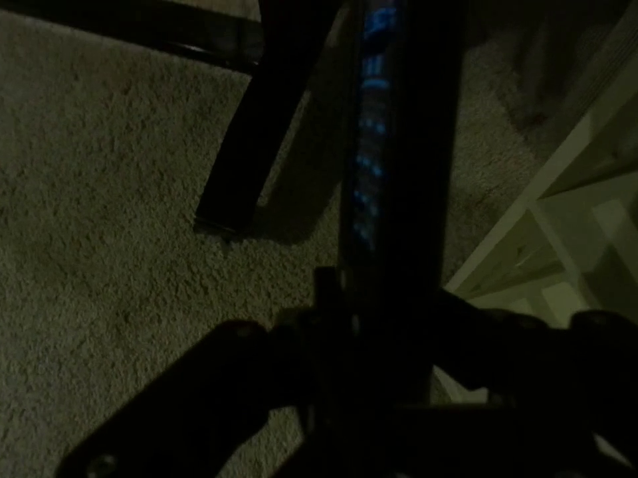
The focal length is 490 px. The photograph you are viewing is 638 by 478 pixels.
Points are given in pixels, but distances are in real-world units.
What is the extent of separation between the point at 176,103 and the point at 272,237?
1.003ft

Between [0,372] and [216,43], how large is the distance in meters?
0.61

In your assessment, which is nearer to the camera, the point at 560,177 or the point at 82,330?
the point at 560,177

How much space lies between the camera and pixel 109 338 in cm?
69.5

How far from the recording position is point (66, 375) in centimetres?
67.8

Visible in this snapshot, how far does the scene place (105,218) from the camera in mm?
762

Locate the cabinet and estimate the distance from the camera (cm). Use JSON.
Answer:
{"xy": [618, 220], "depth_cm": 33.9}

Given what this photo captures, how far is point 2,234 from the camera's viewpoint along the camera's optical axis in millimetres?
755

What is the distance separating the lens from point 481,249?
459mm

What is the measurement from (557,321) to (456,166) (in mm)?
279

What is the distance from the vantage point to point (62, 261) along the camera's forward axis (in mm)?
738

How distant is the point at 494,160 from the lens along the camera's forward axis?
31.10 inches

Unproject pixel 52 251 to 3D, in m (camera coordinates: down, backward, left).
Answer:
(0.021, -0.744, 0.424)

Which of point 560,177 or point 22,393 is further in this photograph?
point 22,393

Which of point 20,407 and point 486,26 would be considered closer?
point 20,407

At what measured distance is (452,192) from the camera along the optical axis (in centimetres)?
77.3

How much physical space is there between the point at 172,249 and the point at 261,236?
5.53 inches

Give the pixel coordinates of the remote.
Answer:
[375,140]

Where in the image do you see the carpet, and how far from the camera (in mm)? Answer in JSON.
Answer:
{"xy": [66, 233], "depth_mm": 754}

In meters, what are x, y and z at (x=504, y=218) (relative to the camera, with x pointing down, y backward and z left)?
(-0.016, -0.400, -0.146)
